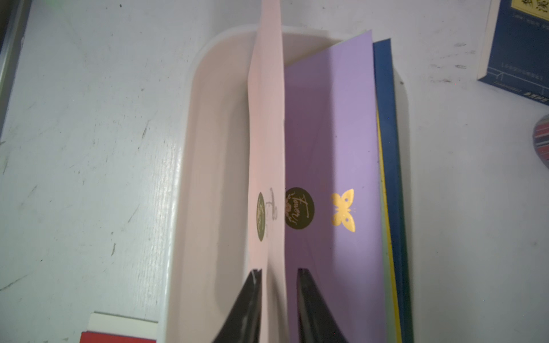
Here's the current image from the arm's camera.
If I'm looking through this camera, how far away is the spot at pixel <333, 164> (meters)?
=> Close to 0.132 metres.
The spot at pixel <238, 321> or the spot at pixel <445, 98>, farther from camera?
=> The more distant is the spot at pixel <445, 98>.
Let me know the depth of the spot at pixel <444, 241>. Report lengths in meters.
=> Roughly 0.198 metres from the viewpoint.
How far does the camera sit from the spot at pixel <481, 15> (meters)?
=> It's roughly 0.228 metres from the lens.
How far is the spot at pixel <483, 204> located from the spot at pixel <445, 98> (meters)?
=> My estimate is 0.115 metres.
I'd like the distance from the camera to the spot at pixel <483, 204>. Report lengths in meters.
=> 0.205 metres.
